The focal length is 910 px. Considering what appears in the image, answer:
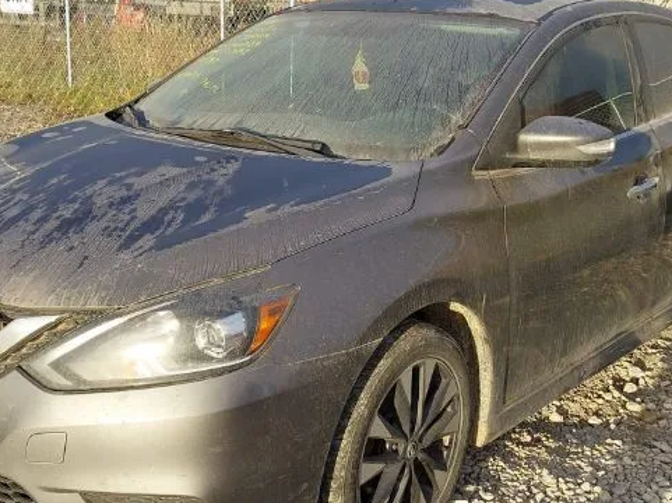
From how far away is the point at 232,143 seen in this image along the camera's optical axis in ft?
10.1

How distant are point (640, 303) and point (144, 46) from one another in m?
9.02

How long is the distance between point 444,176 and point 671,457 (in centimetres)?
156

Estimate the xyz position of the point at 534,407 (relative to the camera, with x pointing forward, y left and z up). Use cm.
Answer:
(327, -69, -54)

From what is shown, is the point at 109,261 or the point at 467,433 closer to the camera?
the point at 109,261

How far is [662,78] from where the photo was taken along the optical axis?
4.04m

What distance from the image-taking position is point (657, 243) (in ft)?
12.4

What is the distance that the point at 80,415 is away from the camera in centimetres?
216

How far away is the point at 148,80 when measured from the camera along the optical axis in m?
11.0

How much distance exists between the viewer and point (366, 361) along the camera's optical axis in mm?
2437

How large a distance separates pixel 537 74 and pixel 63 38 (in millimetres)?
10806

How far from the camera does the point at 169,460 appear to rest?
216cm

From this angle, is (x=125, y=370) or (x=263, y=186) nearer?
(x=125, y=370)

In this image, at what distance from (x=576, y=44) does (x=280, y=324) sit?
1890mm

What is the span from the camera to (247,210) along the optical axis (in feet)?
8.17

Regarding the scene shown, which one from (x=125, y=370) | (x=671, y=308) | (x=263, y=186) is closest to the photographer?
(x=125, y=370)

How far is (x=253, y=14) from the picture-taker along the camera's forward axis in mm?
13960

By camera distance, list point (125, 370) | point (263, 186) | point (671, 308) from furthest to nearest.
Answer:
1. point (671, 308)
2. point (263, 186)
3. point (125, 370)

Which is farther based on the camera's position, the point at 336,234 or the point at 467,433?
the point at 467,433

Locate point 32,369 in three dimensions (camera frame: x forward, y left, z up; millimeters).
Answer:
(2197, 742, -289)

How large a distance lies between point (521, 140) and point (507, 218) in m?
0.27

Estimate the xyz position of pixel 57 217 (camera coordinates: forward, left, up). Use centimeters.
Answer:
(252, 78, 10)

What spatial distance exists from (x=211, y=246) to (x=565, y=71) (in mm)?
1710
